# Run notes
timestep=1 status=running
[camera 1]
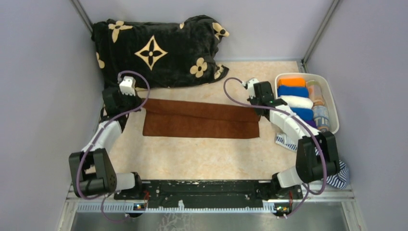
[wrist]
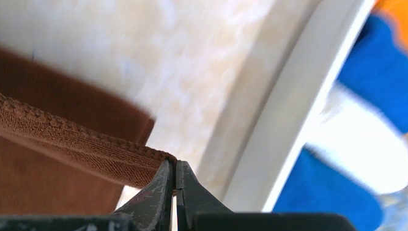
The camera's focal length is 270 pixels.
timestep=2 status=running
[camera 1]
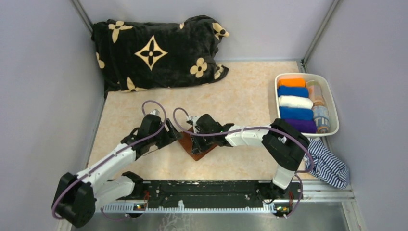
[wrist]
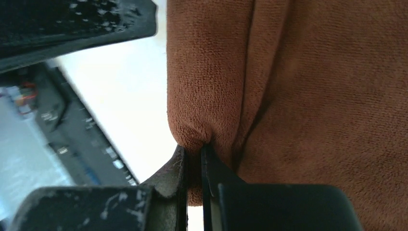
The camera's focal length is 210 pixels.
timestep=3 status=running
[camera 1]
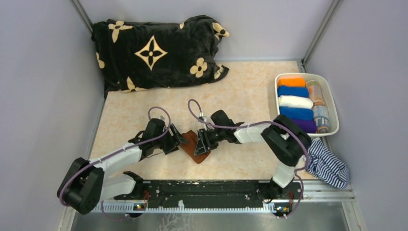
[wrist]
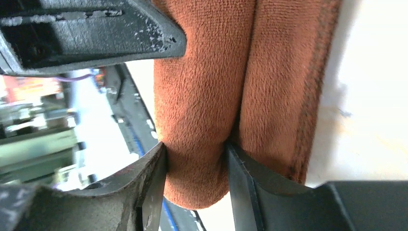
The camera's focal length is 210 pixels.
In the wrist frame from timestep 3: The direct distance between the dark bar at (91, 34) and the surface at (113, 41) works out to 1.1 cm.
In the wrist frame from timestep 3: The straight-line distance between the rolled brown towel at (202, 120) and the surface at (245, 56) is 4.2 cm.
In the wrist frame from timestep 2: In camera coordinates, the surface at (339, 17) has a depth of 10.4 cm.
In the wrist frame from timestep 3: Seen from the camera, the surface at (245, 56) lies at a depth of 11.2 cm.
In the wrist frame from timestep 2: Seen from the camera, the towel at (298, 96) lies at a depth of 12.2 cm.
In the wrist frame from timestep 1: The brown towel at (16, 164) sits 18.6 cm from the camera.
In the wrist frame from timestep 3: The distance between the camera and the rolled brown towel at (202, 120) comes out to 11.7 cm.
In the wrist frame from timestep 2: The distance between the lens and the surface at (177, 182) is 7.7 cm.
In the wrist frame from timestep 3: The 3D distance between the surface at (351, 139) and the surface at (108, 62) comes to 12.8 cm.
